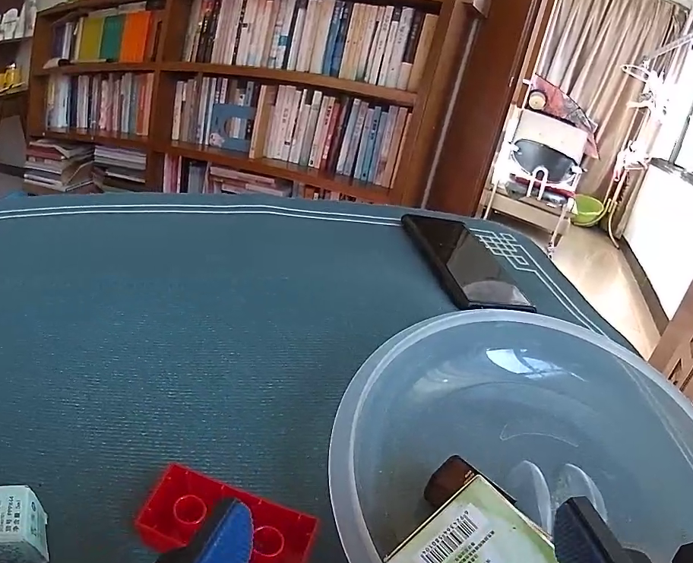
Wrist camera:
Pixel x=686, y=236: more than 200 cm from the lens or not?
Yep.
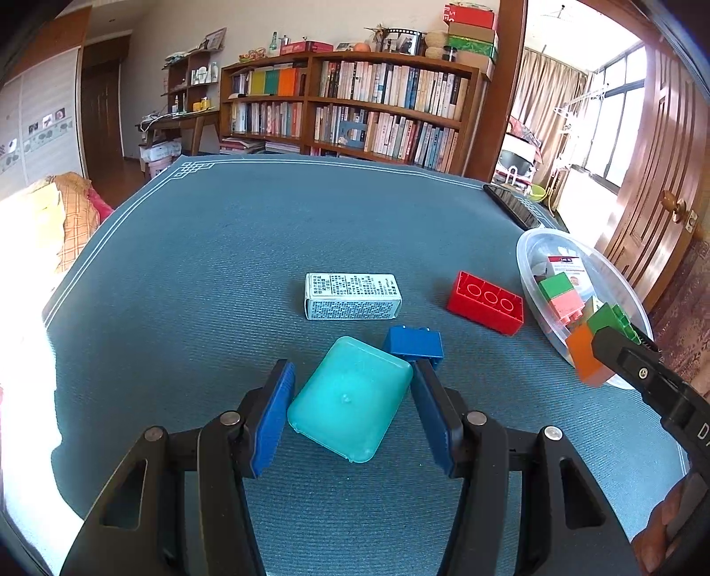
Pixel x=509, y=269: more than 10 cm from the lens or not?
Yep.
